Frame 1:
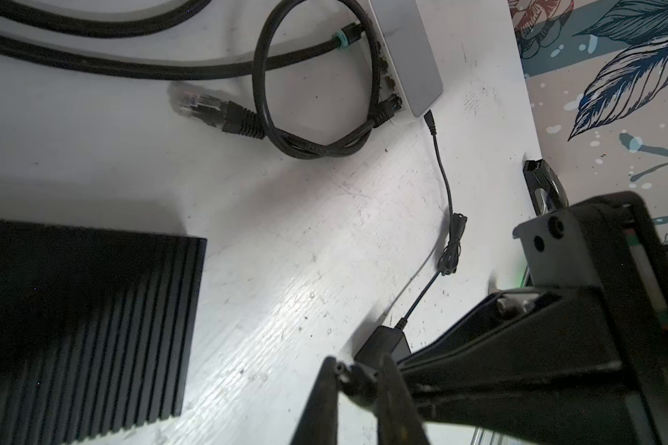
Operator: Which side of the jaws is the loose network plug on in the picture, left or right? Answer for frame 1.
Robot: Left.
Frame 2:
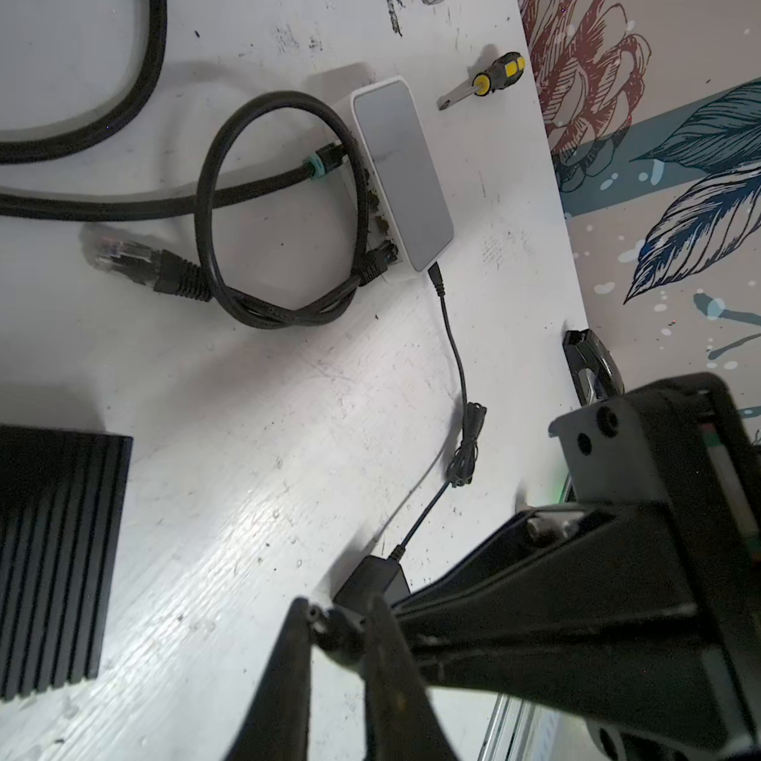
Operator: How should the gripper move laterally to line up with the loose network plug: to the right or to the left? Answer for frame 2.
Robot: Left.
